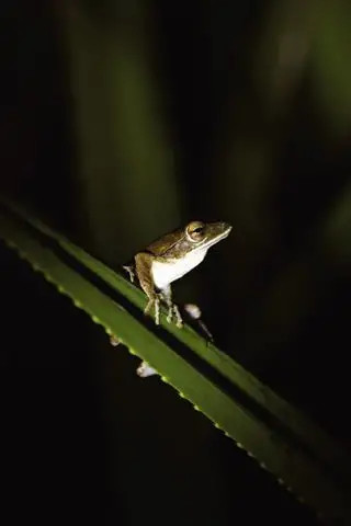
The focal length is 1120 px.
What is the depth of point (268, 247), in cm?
54.3
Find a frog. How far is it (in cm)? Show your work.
Location: (173, 263)
Opposite edges: (144, 312), (214, 221)
Size in the image = sqrt((214 - 144)^2 + (312 - 221)^2) = 115 px
True size ≈ 4.4 cm
Distance = focal length * true size / size in the image = 1120 * 4.4 / 115 = 42.9 cm
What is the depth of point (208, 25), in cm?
56.0
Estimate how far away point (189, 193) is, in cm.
56.9
